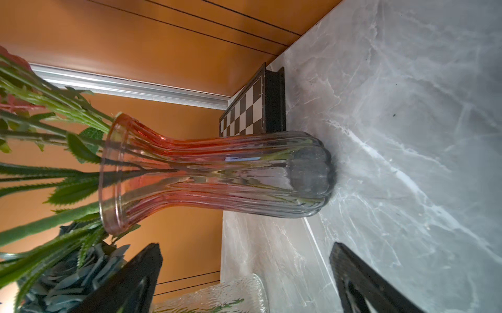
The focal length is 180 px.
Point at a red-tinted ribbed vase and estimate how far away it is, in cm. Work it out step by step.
Location: (267, 174)
Edge pixels: (100, 175), (330, 154)
Size in pixels = √((330 - 100)² + (175 - 154)²) = 231 px
Real size ≈ 21.2 cm
Depth = focal length · real size / size in pixels = 180 · 21.2 / 231 = 16.5 cm
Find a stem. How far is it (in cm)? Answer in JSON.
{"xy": [65, 217], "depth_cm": 12.0}
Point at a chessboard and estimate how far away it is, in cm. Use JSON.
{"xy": [255, 114], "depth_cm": 32.3}
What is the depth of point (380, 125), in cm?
15.9
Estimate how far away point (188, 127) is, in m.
0.649
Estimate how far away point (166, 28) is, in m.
0.311
